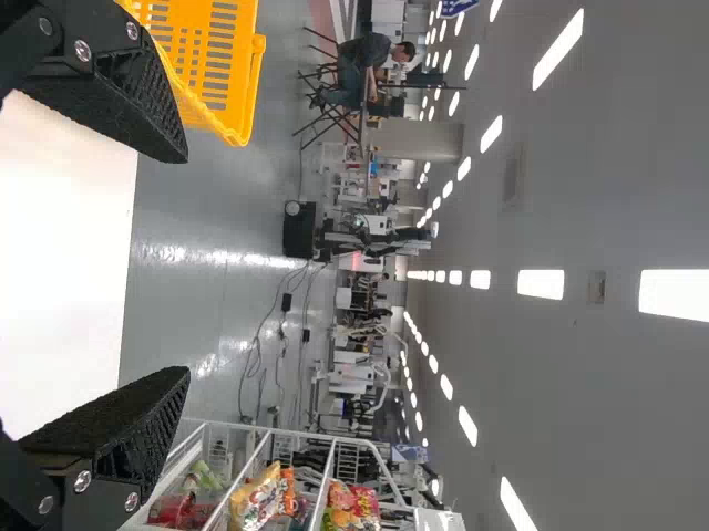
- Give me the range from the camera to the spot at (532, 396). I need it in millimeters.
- roughly 4450 mm
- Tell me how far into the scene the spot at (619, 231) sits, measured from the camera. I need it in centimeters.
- roughly 307.8 cm
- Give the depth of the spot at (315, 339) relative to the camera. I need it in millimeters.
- roughly 7213 mm
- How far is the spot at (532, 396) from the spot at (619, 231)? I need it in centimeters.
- roughly 210.7 cm
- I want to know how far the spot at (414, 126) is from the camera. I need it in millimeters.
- roughly 8568 mm
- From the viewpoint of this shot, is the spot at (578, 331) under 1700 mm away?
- no
